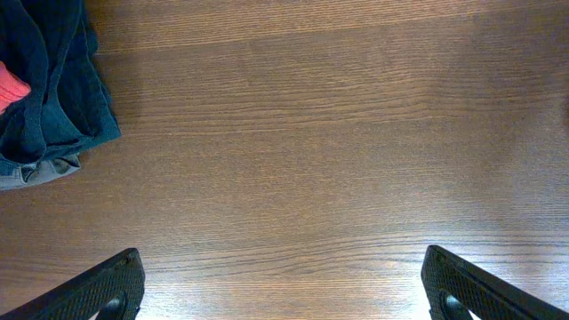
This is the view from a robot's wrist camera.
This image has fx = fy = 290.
Does the navy garment at (56, 124) lie left or right of the jaws? -> left
Compute the distance along the gripper's forward axis from the finger tips to the navy garment at (56, 124). In meters, please. -> 0.20
